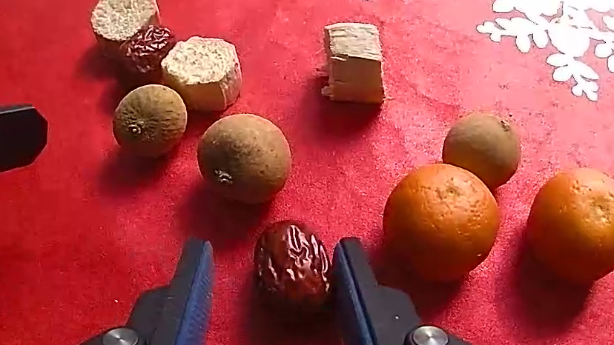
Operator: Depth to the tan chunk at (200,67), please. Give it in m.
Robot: Estimated at 0.159 m.
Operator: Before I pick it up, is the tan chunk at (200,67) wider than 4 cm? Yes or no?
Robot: no
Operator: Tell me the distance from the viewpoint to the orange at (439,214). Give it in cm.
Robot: The camera is 10.8 cm from the orange at (439,214).
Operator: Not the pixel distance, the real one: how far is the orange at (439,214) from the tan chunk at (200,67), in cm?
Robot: About 9.5 cm, straight-line.
